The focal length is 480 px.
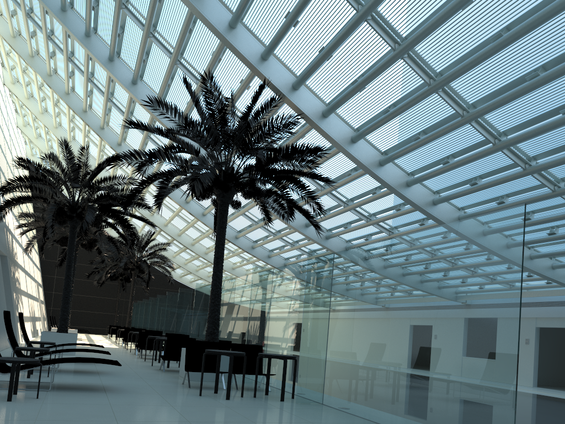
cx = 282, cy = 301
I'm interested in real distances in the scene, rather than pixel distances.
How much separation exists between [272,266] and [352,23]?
16.0m

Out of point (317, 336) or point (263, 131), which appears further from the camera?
point (263, 131)

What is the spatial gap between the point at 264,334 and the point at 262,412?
13.6ft

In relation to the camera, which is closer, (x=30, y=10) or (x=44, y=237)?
(x=44, y=237)

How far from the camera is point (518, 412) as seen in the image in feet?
32.8

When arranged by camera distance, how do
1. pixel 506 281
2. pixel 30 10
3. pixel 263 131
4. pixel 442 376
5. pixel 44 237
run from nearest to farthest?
pixel 506 281
pixel 442 376
pixel 263 131
pixel 44 237
pixel 30 10

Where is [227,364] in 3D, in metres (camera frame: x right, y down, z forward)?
(-1.21, 1.39, 10.58)

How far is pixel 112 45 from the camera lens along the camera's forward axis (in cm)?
1477

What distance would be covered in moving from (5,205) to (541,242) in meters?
15.2

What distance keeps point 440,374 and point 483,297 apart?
1.06 metres

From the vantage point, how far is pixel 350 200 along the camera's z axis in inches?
614

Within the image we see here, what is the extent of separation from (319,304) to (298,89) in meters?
5.99

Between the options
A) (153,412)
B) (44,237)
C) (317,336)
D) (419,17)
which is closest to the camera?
(153,412)

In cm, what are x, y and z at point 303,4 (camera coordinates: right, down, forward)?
(41, -568, 919)

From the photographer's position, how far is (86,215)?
13.8 meters

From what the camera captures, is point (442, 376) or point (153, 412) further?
point (153, 412)

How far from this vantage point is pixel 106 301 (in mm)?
38731

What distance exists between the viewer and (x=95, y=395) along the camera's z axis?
720 centimetres

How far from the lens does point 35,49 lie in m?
20.4

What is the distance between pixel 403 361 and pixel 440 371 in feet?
2.37

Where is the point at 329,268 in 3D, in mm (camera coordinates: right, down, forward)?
(816, -577, 8418)

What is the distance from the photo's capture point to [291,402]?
27.0 feet

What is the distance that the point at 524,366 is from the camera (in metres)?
18.4
